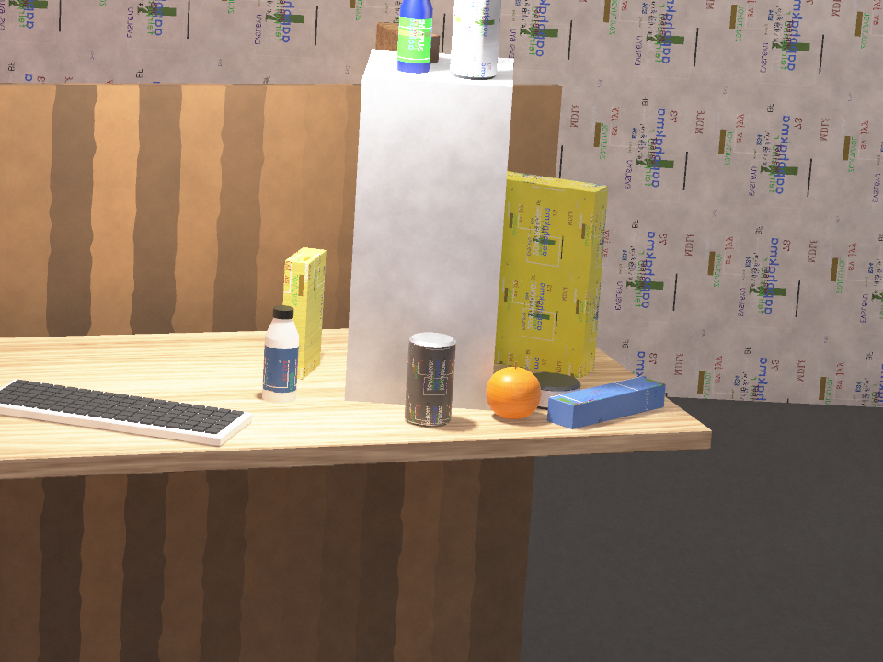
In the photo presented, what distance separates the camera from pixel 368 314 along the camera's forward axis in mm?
4082

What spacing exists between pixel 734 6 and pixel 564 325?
250.4 centimetres

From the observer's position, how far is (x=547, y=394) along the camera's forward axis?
4.124 m

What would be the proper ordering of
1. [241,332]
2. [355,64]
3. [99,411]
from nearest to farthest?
[99,411], [241,332], [355,64]

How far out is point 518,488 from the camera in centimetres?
479.8

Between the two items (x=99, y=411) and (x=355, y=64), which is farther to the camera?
(x=355, y=64)

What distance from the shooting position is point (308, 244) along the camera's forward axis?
14.966 ft

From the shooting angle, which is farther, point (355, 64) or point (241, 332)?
point (355, 64)

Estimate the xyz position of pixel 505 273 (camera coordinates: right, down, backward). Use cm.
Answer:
(9.6, -8.7, -432.0)

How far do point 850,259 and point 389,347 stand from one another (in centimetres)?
291.5

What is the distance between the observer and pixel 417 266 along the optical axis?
13.326 ft

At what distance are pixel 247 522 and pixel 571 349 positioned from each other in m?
0.681

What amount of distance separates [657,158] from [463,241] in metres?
2.732

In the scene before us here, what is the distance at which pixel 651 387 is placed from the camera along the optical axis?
163.52 inches

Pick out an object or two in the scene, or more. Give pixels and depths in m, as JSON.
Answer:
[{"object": "box", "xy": [550, 274], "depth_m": 4.291}, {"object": "keyboard", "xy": [121, 413], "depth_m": 3.929}]

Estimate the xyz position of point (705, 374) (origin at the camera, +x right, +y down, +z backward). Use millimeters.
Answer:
(632, 105, -6868)

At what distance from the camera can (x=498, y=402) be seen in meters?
4.045

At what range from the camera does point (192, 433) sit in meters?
3.871
